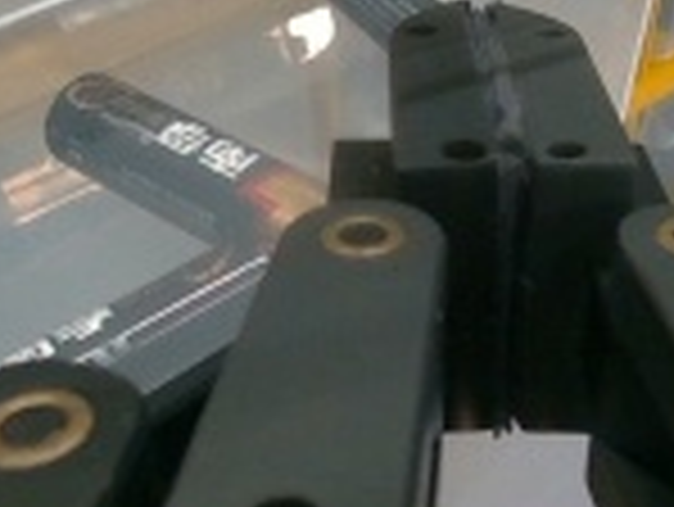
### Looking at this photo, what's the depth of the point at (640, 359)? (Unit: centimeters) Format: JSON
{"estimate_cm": 7.7}

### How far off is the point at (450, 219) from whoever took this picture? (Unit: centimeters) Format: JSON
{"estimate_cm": 9.3}

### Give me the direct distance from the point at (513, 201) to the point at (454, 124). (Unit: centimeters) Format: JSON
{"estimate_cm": 1.1}

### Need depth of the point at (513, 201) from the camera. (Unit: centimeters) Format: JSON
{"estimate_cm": 9.3}

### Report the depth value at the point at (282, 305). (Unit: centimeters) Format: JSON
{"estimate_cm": 7.5}

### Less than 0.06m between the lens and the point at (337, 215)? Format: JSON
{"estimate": false}

